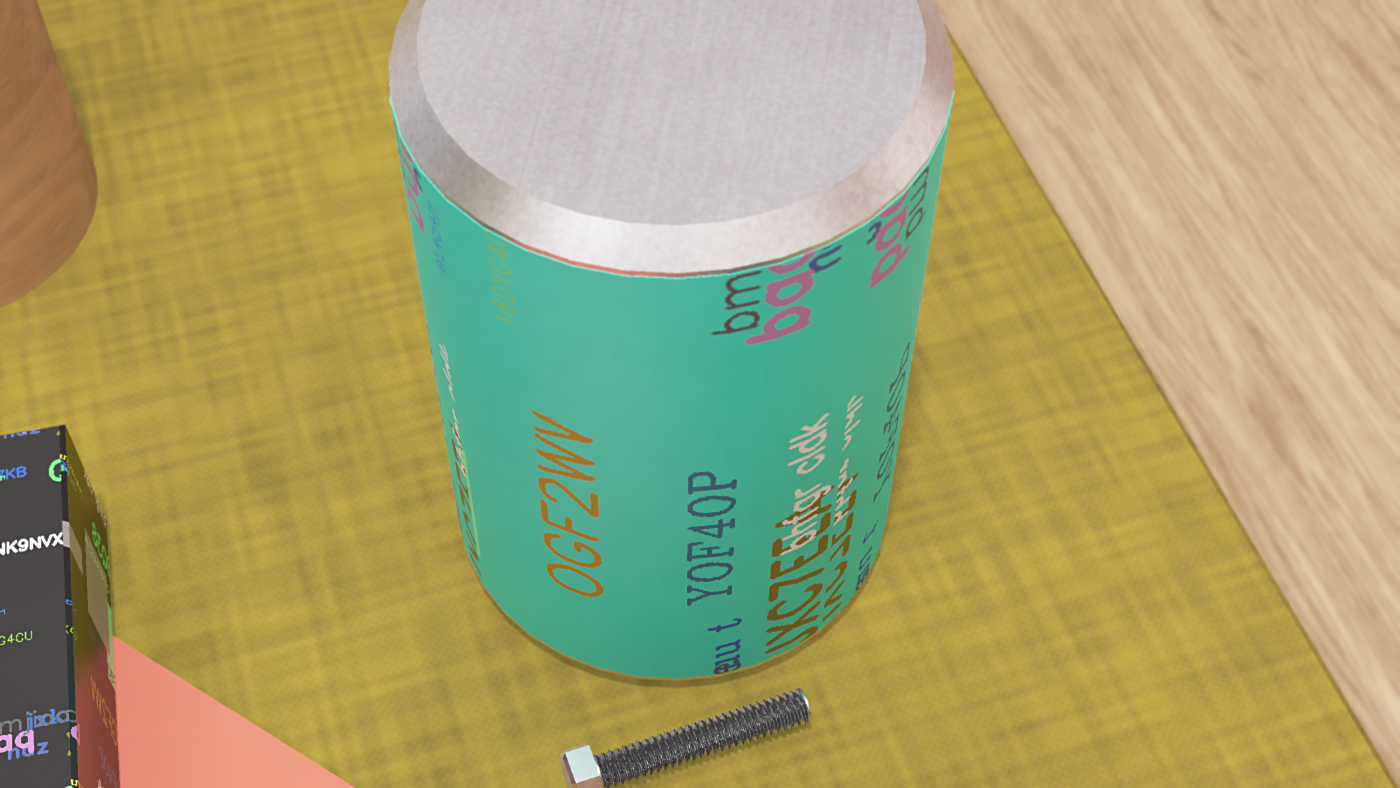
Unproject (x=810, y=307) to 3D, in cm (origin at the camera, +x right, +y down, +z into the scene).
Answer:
(1.4, -1.1, 24.8)

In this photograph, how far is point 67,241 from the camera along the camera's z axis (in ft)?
1.221

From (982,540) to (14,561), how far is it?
0.519 feet

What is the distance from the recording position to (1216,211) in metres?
1.225

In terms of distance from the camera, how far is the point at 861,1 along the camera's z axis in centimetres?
25.8

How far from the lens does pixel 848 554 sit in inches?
12.22

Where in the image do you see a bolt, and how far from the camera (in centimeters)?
(684, 742), 30.8 centimeters

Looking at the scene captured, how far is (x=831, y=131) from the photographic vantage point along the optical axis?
0.244 m

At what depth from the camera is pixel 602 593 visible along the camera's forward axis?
298mm

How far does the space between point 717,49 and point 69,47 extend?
0.208 metres

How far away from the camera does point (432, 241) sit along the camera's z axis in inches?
10.09

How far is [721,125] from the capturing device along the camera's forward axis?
0.802 feet

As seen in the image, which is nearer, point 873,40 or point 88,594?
point 873,40

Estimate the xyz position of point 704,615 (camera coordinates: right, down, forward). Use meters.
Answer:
(0.001, 0.034, 0.301)

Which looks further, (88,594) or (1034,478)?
(1034,478)

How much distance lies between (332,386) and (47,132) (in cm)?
6.9

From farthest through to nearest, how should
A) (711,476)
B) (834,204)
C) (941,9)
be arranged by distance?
(941,9)
(711,476)
(834,204)

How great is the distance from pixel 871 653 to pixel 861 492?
3.9cm
